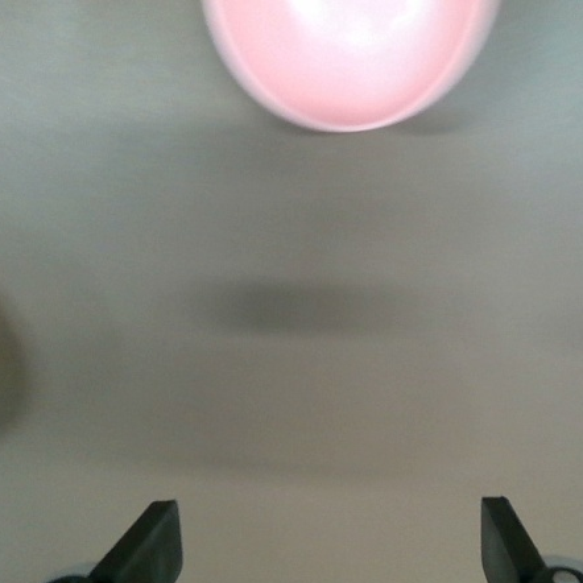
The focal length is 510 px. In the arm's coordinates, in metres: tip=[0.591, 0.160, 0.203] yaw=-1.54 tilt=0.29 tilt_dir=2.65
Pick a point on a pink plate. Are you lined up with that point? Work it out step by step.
Pink plate: pixel (330, 65)
Spot straight below the gripper: (391, 300)
Gap right in the image ~ -0.035 m
Gap up in the image ~ 0.146 m
Image right, in the arm's axes = (cos(yaw), sin(yaw)) = (cos(-1.54), sin(-1.54)) = (0.031, -1.000)
Image up, in the arm's axes = (-sin(yaw), cos(yaw)) = (1.000, 0.031)
Move = gap right * image right + gap up * image up = -0.035 * (0.031, -1.000) + 0.146 * (1.000, 0.031) = (0.145, 0.040) m
Target = tip + move = (0.591, 0.160) + (0.145, 0.040) = (0.736, 0.200) m
Length of the move = sqrt(0.145**2 + 0.040**2) = 0.150 m
Lined up (within 0.02 m)? 0.150 >= 0.02, so no
